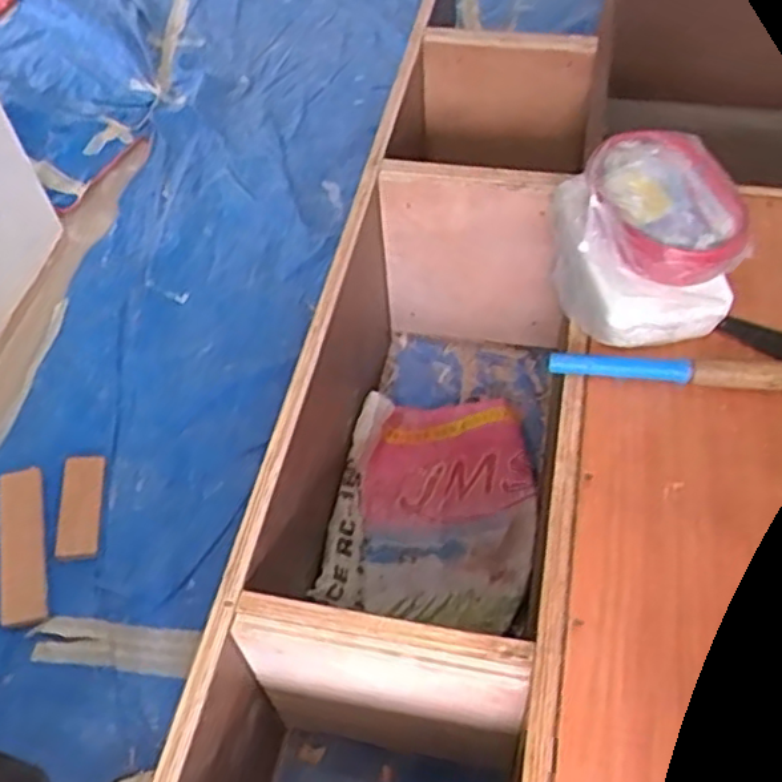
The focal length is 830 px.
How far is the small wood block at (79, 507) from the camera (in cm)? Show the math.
Endpoints: (85, 456), (76, 559)
Real size ≈ 14.2 cm
Apparent size = √((85 - 76)² + (559 - 456)²) = 103 px
Depth = focal length · real size / apparent size = 830 · 14.2 / 103 = 114.4 cm
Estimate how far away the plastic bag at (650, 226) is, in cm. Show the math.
Endpoints: (649, 131), (649, 346)
Real size ≈ 21.7 cm
Apparent size = 346 - 131 = 215 px
Depth = focal length · real size / apparent size = 830 · 21.7 / 215 = 83.8 cm
